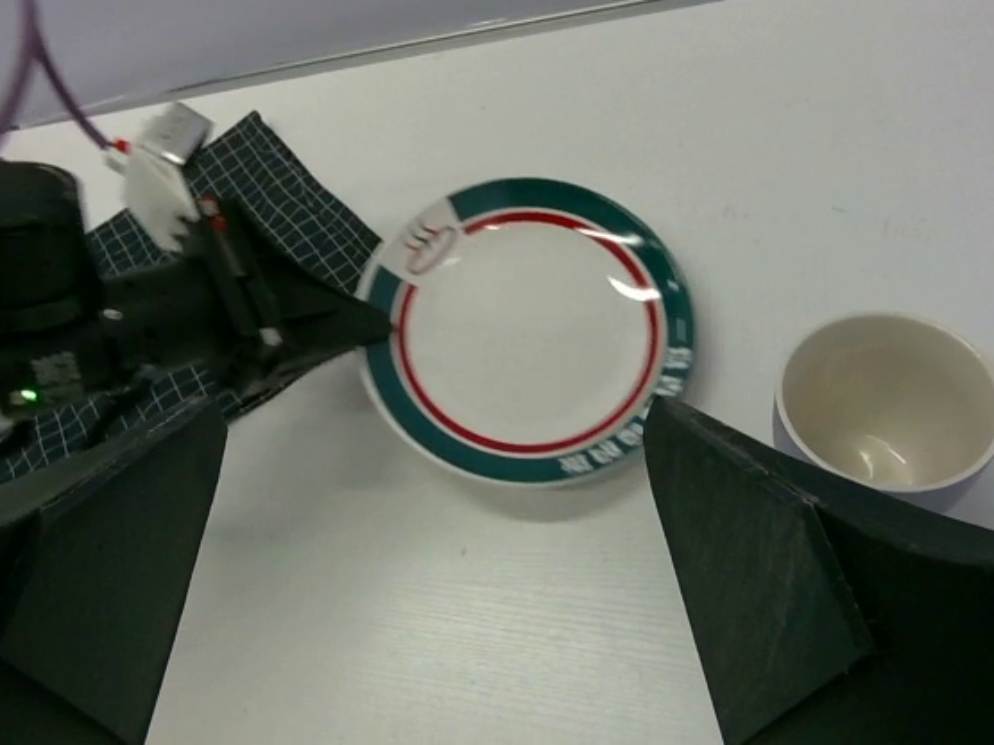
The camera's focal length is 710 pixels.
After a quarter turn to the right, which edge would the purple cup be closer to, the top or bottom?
bottom
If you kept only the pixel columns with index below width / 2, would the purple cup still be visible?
no
